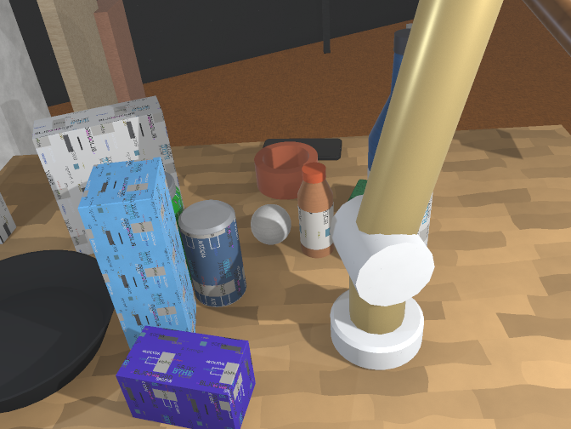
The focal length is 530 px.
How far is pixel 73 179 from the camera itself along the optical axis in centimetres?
68.9

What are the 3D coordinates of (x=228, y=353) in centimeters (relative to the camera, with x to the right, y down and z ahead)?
(-5.4, 13.4, 50.8)

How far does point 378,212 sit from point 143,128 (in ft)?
1.170

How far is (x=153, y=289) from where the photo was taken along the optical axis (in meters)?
0.537

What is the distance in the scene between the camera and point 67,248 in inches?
30.52

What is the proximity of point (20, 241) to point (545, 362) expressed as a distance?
28.57 inches

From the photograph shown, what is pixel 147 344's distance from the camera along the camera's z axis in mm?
524

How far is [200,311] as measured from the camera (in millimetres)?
652

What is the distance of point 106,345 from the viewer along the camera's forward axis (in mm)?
618

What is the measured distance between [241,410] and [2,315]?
35.5cm

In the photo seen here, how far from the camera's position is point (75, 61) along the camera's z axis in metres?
2.650

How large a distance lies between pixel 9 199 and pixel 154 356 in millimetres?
542

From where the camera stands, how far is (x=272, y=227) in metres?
0.711

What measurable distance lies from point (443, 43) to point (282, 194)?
465 millimetres

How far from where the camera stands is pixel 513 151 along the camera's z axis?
2.957ft

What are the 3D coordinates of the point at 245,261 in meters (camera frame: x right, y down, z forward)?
(-0.055, 0.065, 0.721)

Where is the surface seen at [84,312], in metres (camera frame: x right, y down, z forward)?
(-0.252, 0.123, 0.658)
